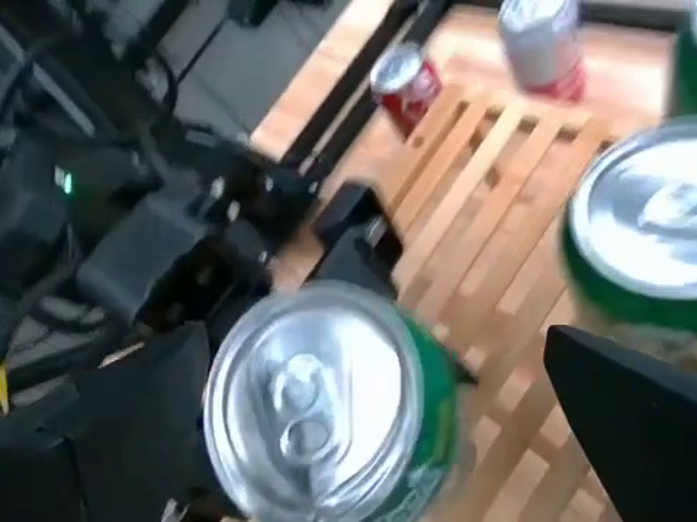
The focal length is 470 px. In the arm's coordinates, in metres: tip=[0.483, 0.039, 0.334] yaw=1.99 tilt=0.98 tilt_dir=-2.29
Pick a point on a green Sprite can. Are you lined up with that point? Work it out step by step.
Green Sprite can: pixel (681, 231)
Where the gripper would land, going straight down: (542, 431)
Offset right in the image ≈ 0.067 m
Offset up in the image ≈ 0.033 m
Image right, in the arm's axes = (cos(yaw), sin(yaw)) = (cos(1.99), sin(1.99)) = (-0.407, 0.913)
Image up, in the arm's axes = (-sin(yaw), cos(yaw)) = (-0.913, -0.407)
Move = offset right × image right + offset up × image up = 0.067 × (-0.407, 0.913) + 0.033 × (-0.913, -0.407) = (-0.057, 0.048) m
New position = tip + move = (0.483, 0.039) + (-0.057, 0.048) = (0.426, 0.087) m
Distance to move = √((-0.057)² + 0.048²) = 0.075 m
Lined up (within 0.02 m)? 0.075 ≥ 0.02, so no
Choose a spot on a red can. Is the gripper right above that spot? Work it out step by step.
Red can: pixel (404, 74)
Where the gripper would land, going straight down: (542, 431)
Offset right in the image ≈ -0.071 m
Offset up in the image ≈ 0.333 m
Image right, in the arm's axes = (cos(yaw), sin(yaw)) = (cos(1.99), sin(1.99)) = (-0.407, 0.913)
Image up, in the arm's axes = (-sin(yaw), cos(yaw)) = (-0.913, -0.407)
Move = offset right × image right + offset up × image up = -0.071 × (-0.407, 0.913) + 0.333 × (-0.913, -0.407) = (-0.275, -0.200) m
New position = tip + move = (0.483, 0.039) + (-0.275, -0.200) = (0.208, -0.161) m
Distance to move = √((-0.275)² + (-0.200)²) = 0.340 m
Lined up (within 0.02 m)? 0.340 ≥ 0.02, so no
